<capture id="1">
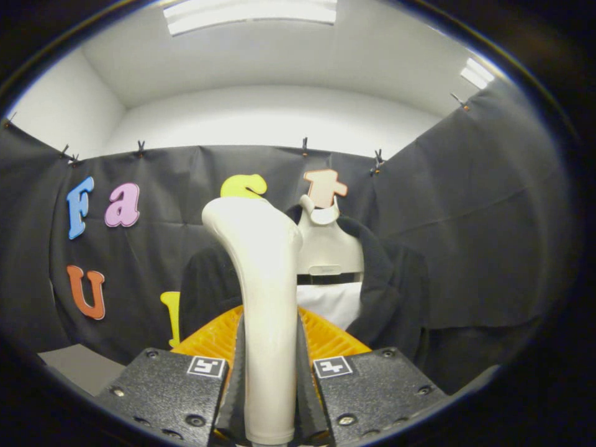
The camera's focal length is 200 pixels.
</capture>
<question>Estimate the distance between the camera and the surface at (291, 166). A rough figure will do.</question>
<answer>about 34 inches</answer>
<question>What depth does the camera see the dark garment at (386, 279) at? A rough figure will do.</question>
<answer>about 10 inches</answer>
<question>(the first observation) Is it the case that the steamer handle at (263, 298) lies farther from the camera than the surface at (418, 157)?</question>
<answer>no</answer>
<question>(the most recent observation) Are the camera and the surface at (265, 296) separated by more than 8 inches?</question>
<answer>no</answer>
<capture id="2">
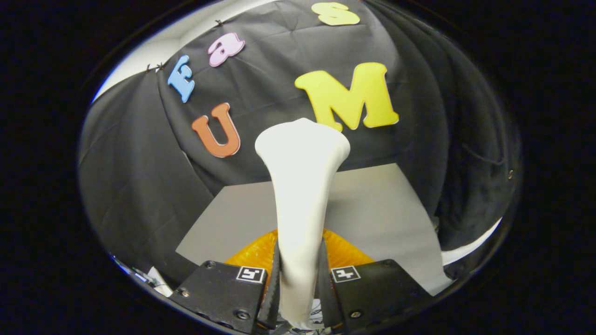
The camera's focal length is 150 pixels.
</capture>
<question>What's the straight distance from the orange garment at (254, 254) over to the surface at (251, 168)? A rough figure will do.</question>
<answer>about 29 inches</answer>
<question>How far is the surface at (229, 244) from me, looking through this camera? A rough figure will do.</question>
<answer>about 9 inches</answer>
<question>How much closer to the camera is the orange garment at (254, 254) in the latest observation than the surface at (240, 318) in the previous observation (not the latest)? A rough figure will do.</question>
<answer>1 inch</answer>
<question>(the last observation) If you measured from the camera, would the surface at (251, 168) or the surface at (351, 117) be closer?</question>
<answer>the surface at (351, 117)</answer>
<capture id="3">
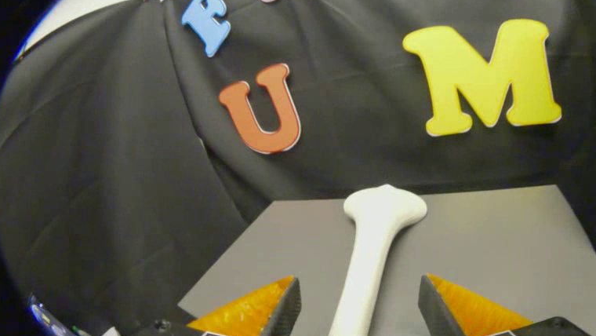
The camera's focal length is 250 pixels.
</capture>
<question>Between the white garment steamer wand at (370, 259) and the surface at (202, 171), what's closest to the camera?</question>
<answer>the white garment steamer wand at (370, 259)</answer>
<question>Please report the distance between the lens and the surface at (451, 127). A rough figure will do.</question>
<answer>about 22 inches</answer>
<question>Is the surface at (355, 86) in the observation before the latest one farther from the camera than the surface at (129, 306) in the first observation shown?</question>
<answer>no</answer>
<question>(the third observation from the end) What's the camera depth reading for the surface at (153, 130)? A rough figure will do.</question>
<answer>about 30 inches</answer>
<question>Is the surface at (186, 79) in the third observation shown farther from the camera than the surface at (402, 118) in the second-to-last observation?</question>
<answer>yes</answer>
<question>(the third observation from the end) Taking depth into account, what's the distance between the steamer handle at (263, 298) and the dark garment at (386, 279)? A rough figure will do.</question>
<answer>about 8 inches</answer>
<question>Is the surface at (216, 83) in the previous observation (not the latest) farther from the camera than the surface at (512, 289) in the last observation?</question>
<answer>yes</answer>
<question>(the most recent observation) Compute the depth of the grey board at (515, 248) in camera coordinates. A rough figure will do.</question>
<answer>about 8 inches</answer>
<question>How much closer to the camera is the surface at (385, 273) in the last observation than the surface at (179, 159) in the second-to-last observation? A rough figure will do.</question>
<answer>17 inches</answer>
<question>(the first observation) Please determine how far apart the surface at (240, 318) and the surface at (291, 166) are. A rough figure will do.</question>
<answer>about 33 inches</answer>
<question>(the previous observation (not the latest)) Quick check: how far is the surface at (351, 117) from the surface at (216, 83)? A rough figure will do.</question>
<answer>about 26 inches</answer>
